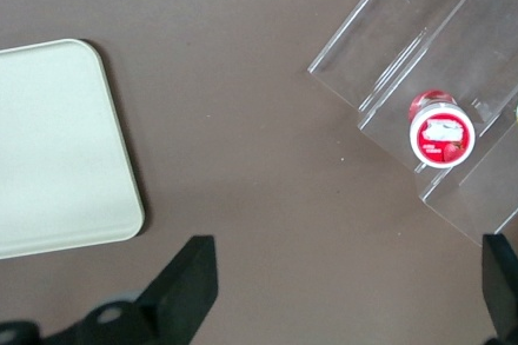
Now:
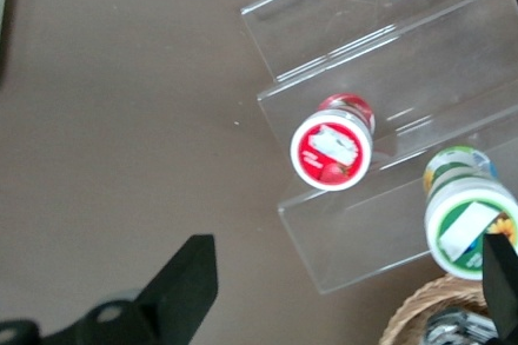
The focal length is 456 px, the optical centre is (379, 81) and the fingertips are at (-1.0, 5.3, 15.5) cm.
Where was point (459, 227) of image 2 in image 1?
out of view
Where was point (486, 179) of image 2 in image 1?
out of view
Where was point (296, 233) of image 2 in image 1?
[441, 211]
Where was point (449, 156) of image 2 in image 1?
out of view
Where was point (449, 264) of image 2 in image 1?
out of view
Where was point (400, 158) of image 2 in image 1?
[492, 119]
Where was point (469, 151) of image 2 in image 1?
out of view
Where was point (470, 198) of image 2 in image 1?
out of view
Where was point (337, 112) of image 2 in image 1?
[432, 106]
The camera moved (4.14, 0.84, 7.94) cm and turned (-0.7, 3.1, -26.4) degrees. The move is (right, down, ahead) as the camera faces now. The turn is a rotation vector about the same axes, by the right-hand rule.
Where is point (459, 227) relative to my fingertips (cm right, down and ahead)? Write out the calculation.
Match in image 1: out of view, so can't triangulate
Estimated depth: about 24.8 cm
Right of the camera = (x - centre x) * depth / focal length = (459 - 379) * 24.8 / 456 = 4.4 cm
Down from the camera = (y - centre y) * depth / focal length = (227 - 81) * 24.8 / 456 = 7.9 cm
Offset = (right, down, depth) - fingertips = (4.4, 7.9, 24.8) - (-1.0, 5.3, 15.5) = (5.4, 2.6, 9.3) cm
Is that point where the fingertips would close? no
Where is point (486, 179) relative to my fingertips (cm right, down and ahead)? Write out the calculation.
Match in image 1: out of view, so can't triangulate
Estimated depth: about 26.0 cm
Right of the camera = (x - centre x) * depth / focal length = (486 - 379) * 26.0 / 456 = 6.1 cm
Down from the camera = (y - centre y) * depth / focal length = (179 - 81) * 26.0 / 456 = 5.6 cm
Offset = (right, down, depth) - fingertips = (6.1, 5.6, 26.0) - (-1.0, 5.3, 15.5) = (7.1, 0.3, 10.5) cm
Is that point where the fingertips would close? no
